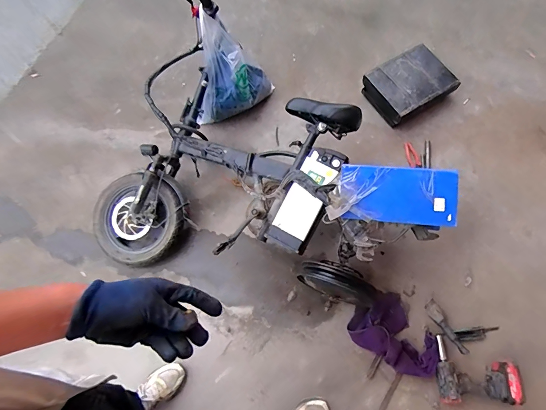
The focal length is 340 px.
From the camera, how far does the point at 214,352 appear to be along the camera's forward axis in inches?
45.22

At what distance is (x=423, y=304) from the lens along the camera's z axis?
45.76 inches

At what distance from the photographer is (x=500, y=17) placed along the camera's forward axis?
1.455m

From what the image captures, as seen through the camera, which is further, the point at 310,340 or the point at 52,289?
the point at 310,340

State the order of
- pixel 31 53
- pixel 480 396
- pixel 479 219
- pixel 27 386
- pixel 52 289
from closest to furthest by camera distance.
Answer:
pixel 27 386 < pixel 52 289 < pixel 480 396 < pixel 479 219 < pixel 31 53

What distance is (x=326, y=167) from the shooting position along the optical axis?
1097 millimetres

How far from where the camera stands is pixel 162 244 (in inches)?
47.97

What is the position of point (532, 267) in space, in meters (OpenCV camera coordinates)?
(0.922, 0.222, 1.137)

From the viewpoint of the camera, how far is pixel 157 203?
1.215 metres

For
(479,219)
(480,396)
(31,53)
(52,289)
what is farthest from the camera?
(31,53)

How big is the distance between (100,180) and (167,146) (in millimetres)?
322

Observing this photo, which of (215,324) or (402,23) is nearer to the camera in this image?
(215,324)

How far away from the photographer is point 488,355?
1085mm

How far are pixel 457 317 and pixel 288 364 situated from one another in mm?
596

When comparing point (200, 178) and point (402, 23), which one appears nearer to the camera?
point (200, 178)

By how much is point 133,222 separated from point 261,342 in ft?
1.949

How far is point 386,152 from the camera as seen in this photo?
4.366 ft

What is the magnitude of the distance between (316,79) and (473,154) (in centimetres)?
73.0

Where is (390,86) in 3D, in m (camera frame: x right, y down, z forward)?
(0.474, -0.473, 1.325)

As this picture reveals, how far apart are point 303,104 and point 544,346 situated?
1.137 m

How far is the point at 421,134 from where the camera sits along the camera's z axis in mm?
1322

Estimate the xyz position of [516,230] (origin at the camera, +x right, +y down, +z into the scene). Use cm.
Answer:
(89.1, 9.4, 117.8)

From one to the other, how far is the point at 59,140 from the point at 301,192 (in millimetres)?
1001
